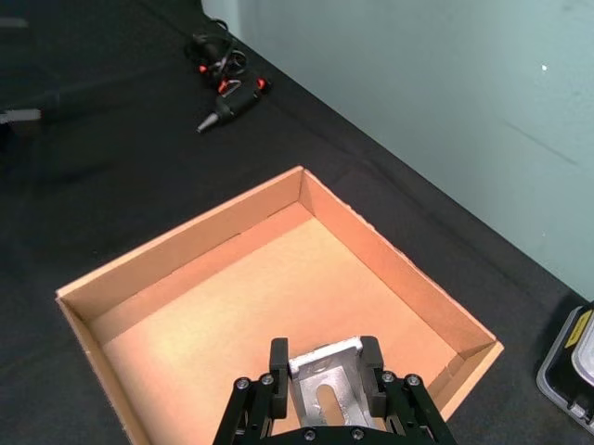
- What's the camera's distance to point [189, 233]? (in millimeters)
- The camera is 265mm from point [189, 233].
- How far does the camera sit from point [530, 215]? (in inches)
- It's about 23.2in away.
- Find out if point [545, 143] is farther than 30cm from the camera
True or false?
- True.
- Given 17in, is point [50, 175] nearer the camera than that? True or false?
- True.
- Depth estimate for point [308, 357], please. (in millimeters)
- It's 150mm away.
